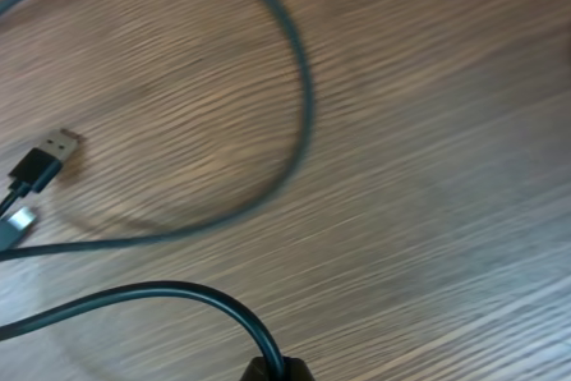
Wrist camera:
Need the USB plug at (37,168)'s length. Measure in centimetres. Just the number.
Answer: 3.4
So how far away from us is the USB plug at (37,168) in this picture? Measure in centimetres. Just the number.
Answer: 18.4
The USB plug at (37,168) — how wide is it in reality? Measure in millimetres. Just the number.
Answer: 16
